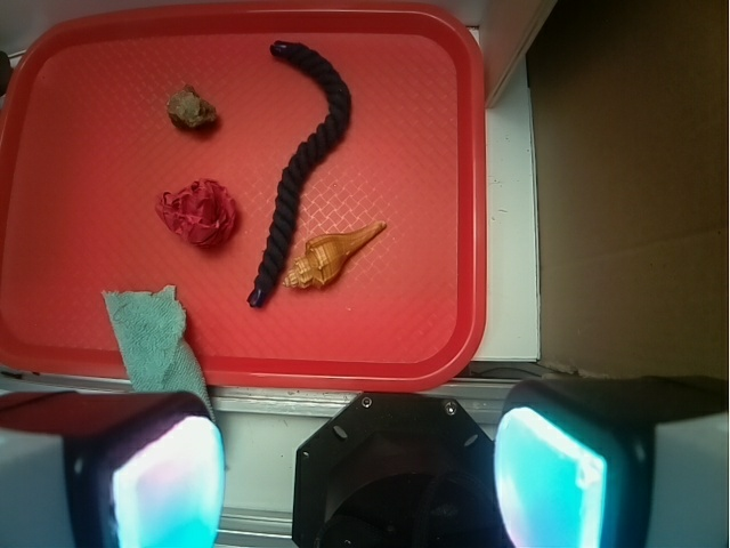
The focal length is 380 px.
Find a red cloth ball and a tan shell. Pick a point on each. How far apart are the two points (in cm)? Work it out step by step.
Red cloth ball: pixel (199, 214), depth ≈ 26.1 cm
Tan shell: pixel (326, 259), depth ≈ 26.3 cm
Offset in the image plane ≈ 9.5 cm
Depth offset = 26.3 - 26.1 = 0.2 cm
Distance = sqrt(offset in the image plane^2 + depth offset^2) = sqrt(9.5^2 + 0.2^2) = 9.5 cm
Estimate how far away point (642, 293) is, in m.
0.18
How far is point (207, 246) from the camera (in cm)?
29.2
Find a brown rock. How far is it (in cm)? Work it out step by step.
Pixel: (189, 106)
Opposite edges: (173, 95), (203, 125)
Size in pixels = sqrt((203 - 173)^2 + (125 - 95)^2) = 42 px
True size ≈ 3.2 cm
Distance = focal length * true size / size in pixels = 380 * 3.2 / 42 = 29.0 cm
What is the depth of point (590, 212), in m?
0.22
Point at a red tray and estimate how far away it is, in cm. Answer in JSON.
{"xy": [422, 137], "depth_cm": 29.8}
